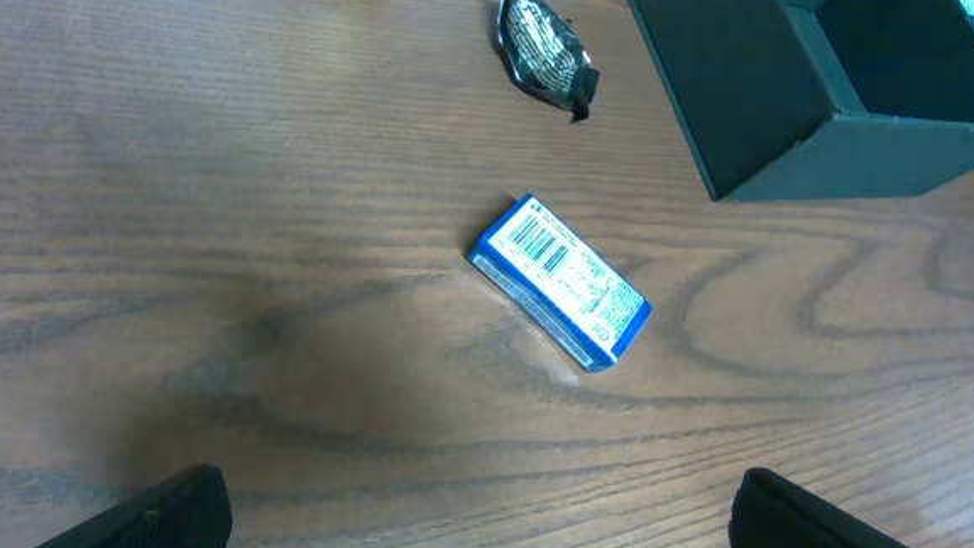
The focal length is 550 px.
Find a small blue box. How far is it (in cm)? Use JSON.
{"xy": [533, 257], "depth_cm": 23.0}
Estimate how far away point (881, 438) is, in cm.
29.4
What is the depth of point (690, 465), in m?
0.245
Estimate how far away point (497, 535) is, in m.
0.204
